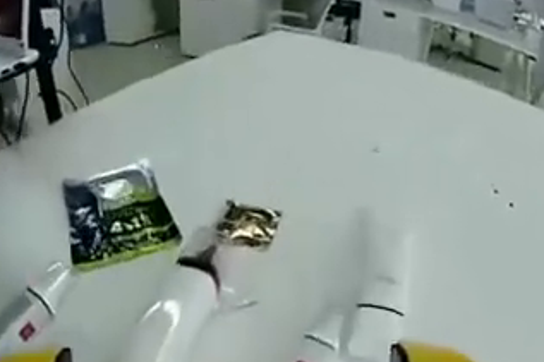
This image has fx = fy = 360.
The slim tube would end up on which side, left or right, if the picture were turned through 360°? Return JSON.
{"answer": "left"}

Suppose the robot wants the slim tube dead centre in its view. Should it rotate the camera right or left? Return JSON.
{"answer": "left"}

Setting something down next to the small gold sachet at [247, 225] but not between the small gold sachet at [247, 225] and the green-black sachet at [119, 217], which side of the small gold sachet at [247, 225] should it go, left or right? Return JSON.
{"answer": "right"}

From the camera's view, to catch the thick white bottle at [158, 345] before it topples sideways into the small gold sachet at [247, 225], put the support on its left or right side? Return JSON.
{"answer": "right"}

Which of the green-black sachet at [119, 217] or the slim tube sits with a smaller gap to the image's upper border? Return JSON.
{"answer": "the green-black sachet"}

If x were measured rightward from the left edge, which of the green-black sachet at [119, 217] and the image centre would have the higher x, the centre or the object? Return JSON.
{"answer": "the centre"}

